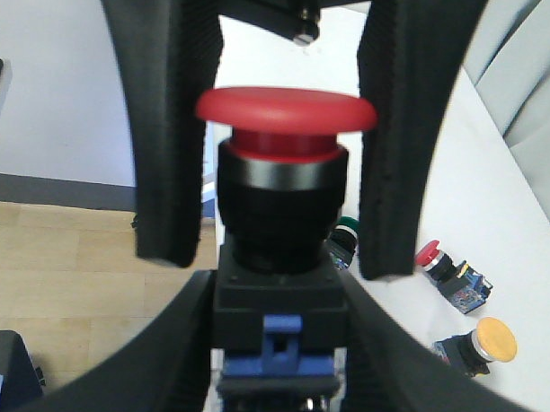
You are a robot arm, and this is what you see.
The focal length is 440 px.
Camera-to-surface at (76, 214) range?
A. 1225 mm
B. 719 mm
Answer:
A
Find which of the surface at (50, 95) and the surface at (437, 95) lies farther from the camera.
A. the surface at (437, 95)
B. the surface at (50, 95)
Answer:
B
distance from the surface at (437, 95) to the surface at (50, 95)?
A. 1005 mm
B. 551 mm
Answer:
A
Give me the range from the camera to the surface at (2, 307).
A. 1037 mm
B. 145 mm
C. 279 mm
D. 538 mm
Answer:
A
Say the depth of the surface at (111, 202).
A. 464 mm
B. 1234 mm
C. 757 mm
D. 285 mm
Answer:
B
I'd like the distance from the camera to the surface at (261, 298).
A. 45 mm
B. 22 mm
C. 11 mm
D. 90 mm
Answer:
D
